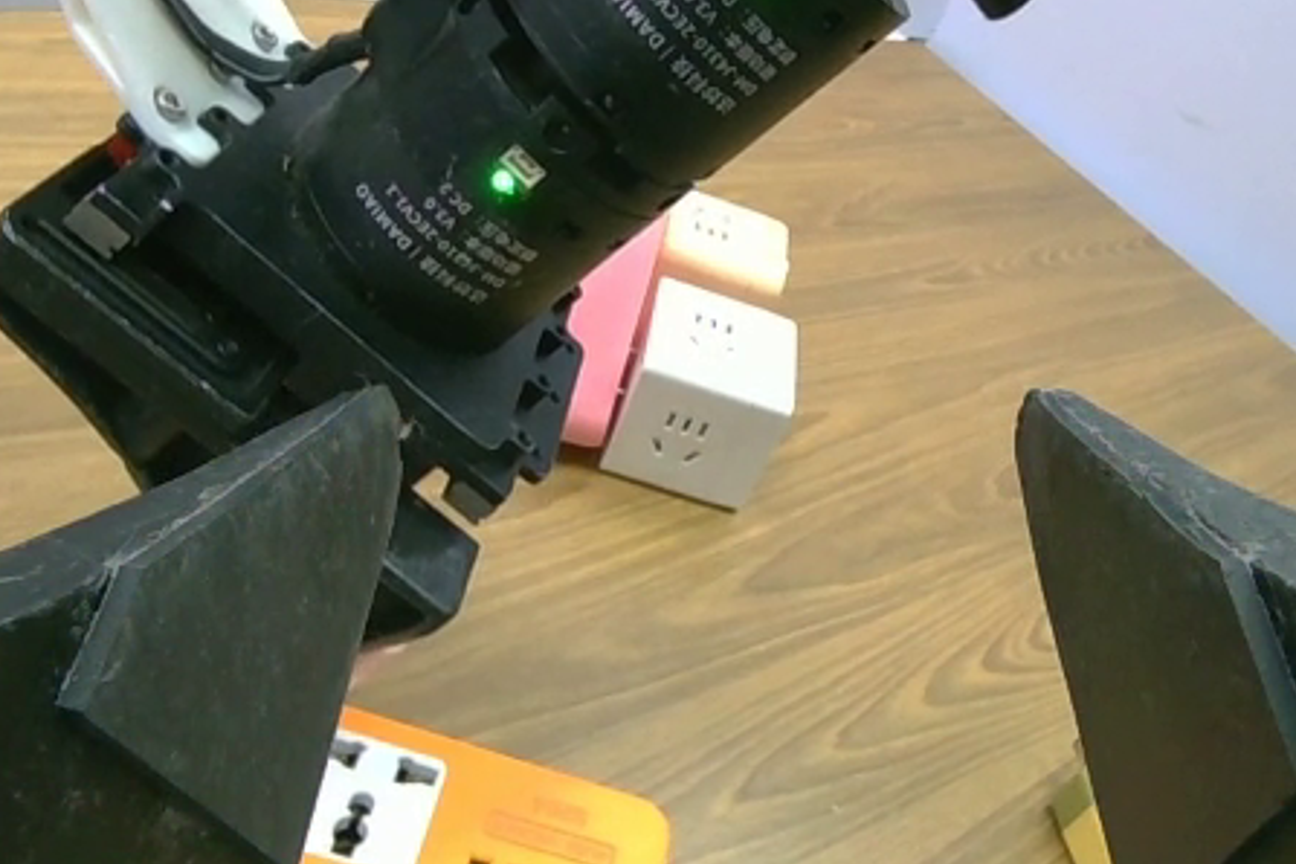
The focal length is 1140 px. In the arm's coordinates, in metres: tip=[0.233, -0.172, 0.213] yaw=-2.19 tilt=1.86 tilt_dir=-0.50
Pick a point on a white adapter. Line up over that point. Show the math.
White adapter: pixel (708, 401)
Spot straight below the gripper: below the picture
Offset right in the picture ≈ 0.049 m
Offset up in the picture ≈ 0.210 m
Picture right, in the arm's axes = (cos(yaw), sin(yaw)) = (cos(-2.19), sin(-2.19)) = (-0.580, -0.814)
Picture up, in the arm's axes = (-sin(yaw), cos(yaw)) = (0.814, -0.580)
Move = offset right × picture right + offset up × picture up = 0.049 × (-0.580, -0.814) + 0.210 × (0.814, -0.580) = (0.143, -0.162) m
Goal = tip + move = (0.233, -0.172) + (0.143, -0.162) = (0.376, -0.334) m
Distance to move = √(0.143² + (-0.162)²) = 0.216 m
Already lined up (within 0.02 m)? 0.216 ≥ 0.02, so no
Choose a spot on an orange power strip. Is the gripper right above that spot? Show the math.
Orange power strip: pixel (459, 853)
Spot straight below the gripper: below the picture
Offset right in the picture ≈ -0.002 m
Offset up in the picture ≈ 0.038 m
Picture right, in the arm's axes = (cos(yaw), sin(yaw)) = (cos(-2.19), sin(-2.19)) = (-0.580, -0.814)
Picture up, in the arm's axes = (-sin(yaw), cos(yaw)) = (0.814, -0.580)
Move = offset right × picture right + offset up × picture up = -0.002 × (-0.580, -0.814) + 0.038 × (0.814, -0.580) = (0.032, -0.020) m
Goal = tip + move = (0.233, -0.172) + (0.032, -0.020) = (0.265, -0.192) m
Distance to move = √(0.032² + (-0.020)²) = 0.038 m
Lined up (within 0.02 m)? 0.038 ≥ 0.02, so no
